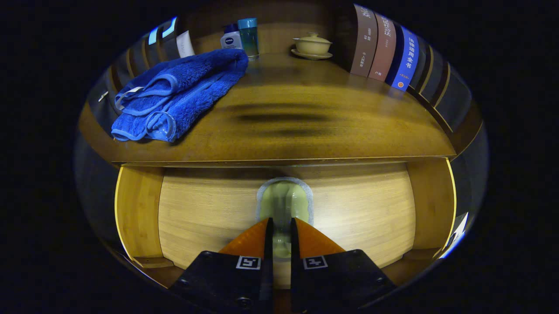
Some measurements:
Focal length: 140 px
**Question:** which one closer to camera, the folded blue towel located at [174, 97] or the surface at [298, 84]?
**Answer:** the folded blue towel located at [174, 97]

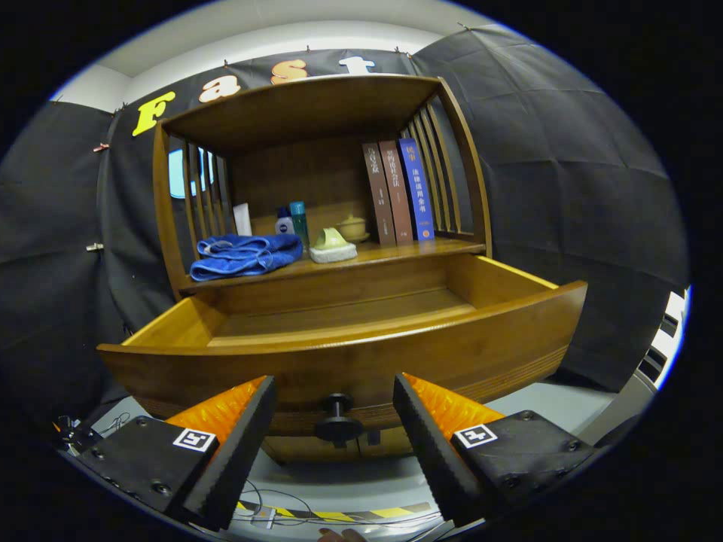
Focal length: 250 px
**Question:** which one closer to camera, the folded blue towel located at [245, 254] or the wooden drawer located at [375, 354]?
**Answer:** the wooden drawer

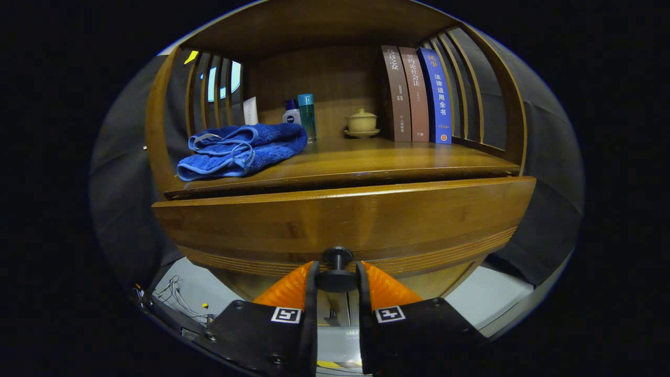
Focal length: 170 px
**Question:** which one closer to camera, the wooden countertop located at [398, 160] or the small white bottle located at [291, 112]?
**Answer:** the wooden countertop

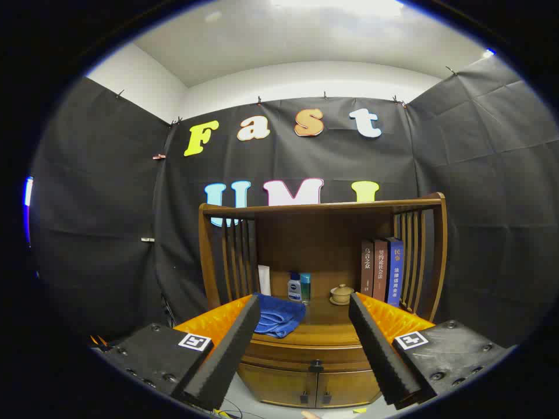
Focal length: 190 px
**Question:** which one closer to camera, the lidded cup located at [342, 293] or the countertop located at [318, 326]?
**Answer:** the countertop

